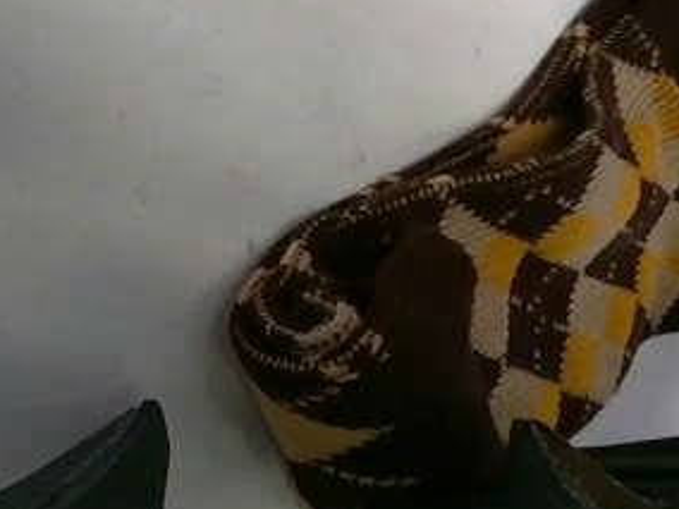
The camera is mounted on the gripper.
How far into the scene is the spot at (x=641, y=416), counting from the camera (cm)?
Roughly 25.3cm from the viewpoint.
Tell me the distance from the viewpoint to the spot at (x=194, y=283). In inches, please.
Roughly 5.9in.
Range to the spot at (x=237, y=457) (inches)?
It's 6.6in away.
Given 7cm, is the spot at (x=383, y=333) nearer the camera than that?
nope
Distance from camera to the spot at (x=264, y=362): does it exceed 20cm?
nope
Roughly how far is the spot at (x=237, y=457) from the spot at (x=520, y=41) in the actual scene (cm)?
Best guess: 9.2cm.
